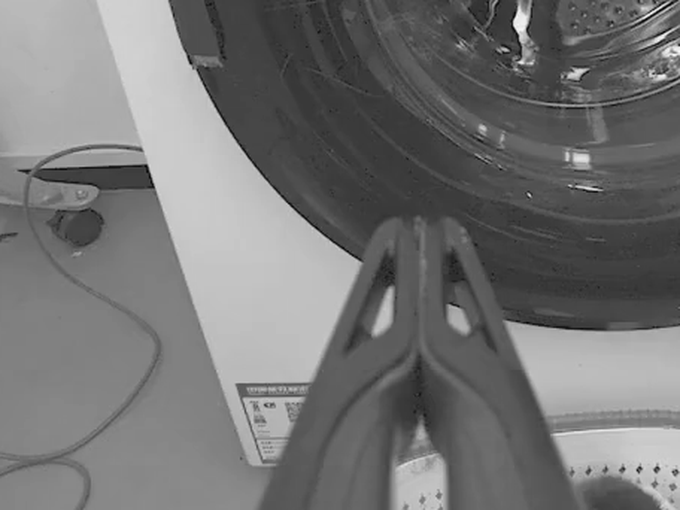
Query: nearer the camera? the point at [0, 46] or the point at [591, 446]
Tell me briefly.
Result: The point at [591, 446], by the look of it.
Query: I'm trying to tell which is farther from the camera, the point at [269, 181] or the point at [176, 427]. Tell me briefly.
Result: I think the point at [176, 427].
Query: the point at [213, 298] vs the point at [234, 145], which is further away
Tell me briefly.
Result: The point at [213, 298] is deeper.
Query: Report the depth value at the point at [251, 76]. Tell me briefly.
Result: Looks like 420 millimetres.
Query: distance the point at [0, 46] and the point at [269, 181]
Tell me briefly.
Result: About 807 millimetres, straight-line.
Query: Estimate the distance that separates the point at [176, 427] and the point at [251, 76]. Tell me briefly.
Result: approx 499 millimetres
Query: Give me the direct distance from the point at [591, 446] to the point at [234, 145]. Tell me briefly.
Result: The distance is about 336 millimetres.
